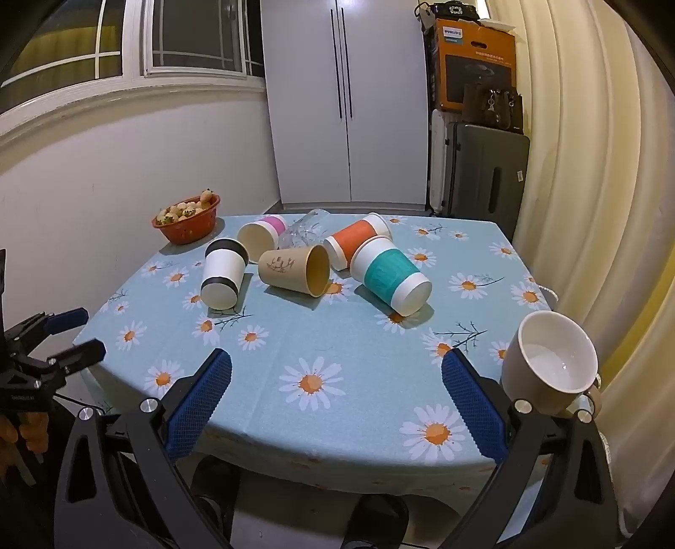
Tell me how far into the scene point 290,217 sits, measured from the camera. Tell me briefly. Looking through the camera, point 290,217 is about 23.8 inches away.
Tell me how far into the scene point 519,281 sits, measured from the camera. Tell me briefly. Looking through the camera, point 519,281 is about 13.5 inches away.
Tell me how far into the scene point 235,148 sits, measured from the camera. Tell me briefly. Looking through the camera, point 235,148 is about 47.3 inches away.
Tell me how far into the scene point 124,242 sits, measured from the camera. Tell me briefly. Looking through the camera, point 124,242 is about 25.0 inches away.
Tell me how far into the scene point 420,118 sits, measured from the camera. Tell me briefly. Looking through the camera, point 420,118 is about 50.2 inches away.
Tell me how far into the scene point 301,132 sits, measured from the camera. Tell me briefly. Looking through the camera, point 301,132 is about 57.8 inches away.
